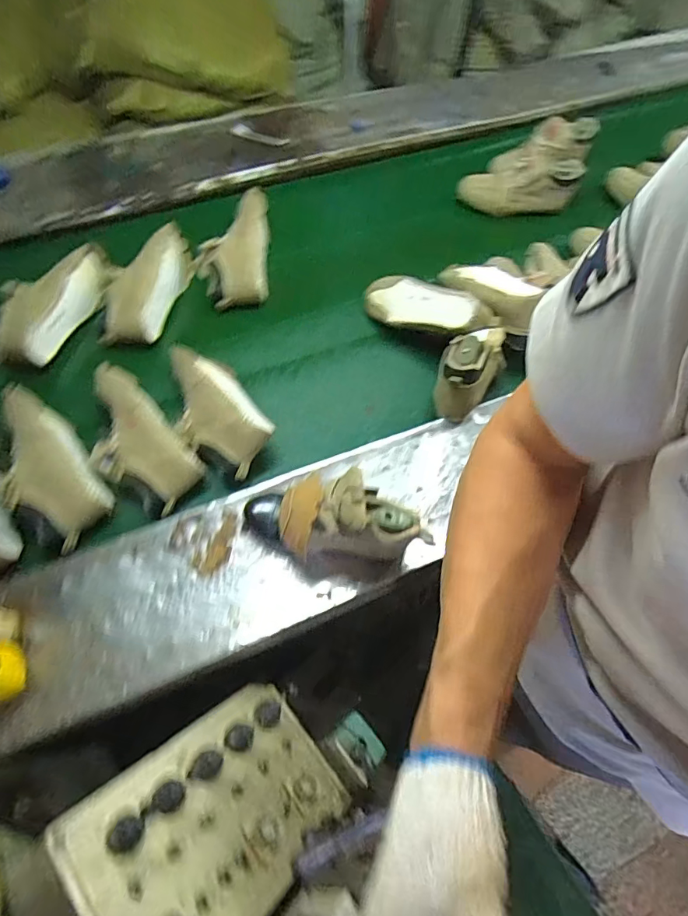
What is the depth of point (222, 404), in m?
0.842
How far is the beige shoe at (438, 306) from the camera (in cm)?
98.6
